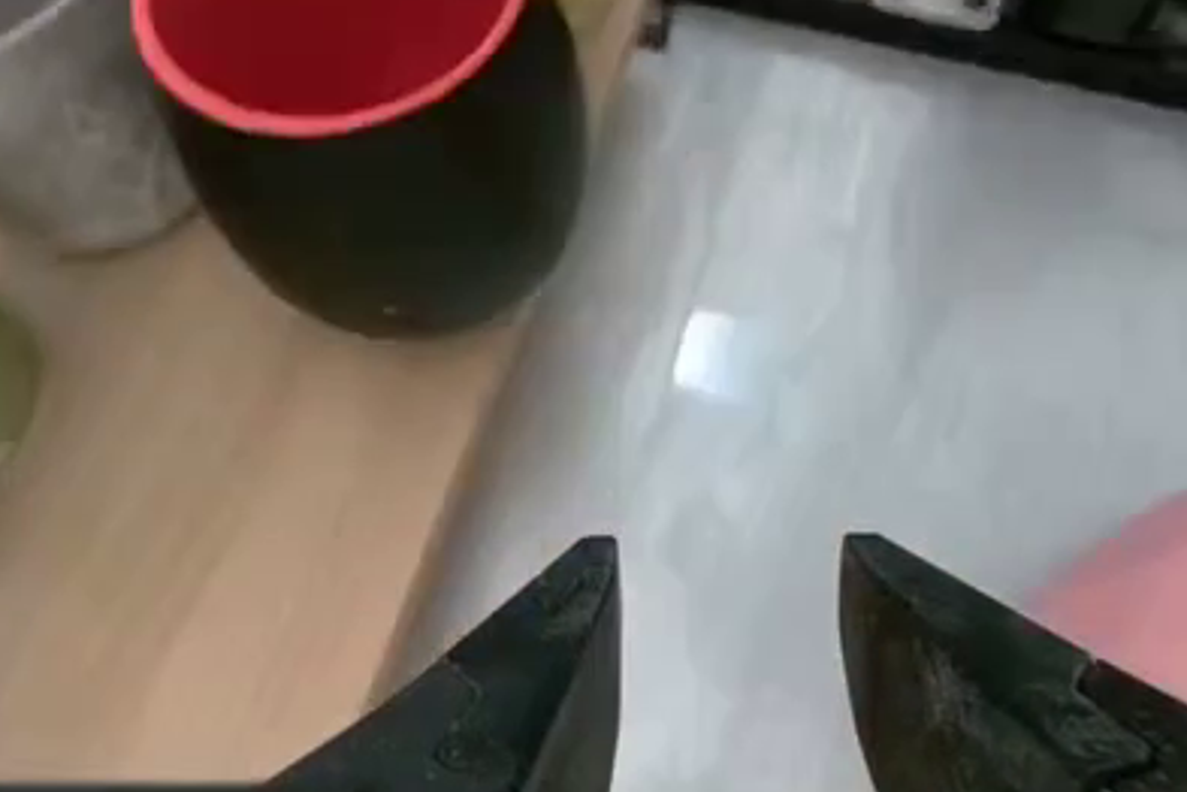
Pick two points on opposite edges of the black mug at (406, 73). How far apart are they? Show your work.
Physical size ≈ 8.9 cm
Edge pixels: (186, 160), (560, 13)
Size in pixels = √((560 − 186)² + (160 − 13)²) = 402 px
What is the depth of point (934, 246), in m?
0.348
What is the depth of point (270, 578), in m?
0.258
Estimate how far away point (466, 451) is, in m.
0.275
